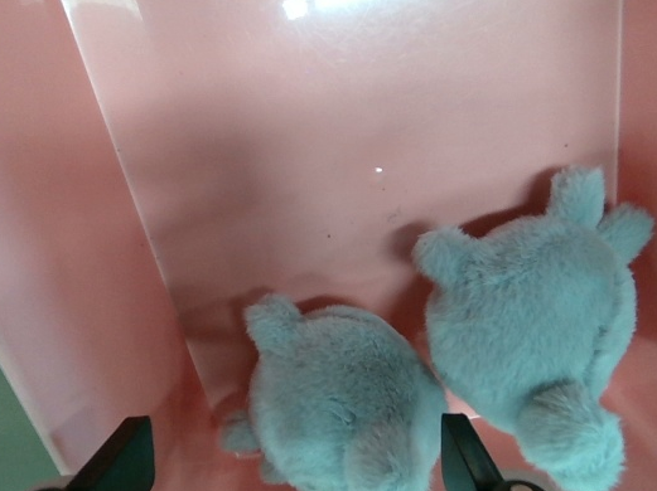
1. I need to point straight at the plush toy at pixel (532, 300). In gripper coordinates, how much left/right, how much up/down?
Right by 3.4 in; up by 1.5 in.
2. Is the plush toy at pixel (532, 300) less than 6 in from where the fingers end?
Yes.
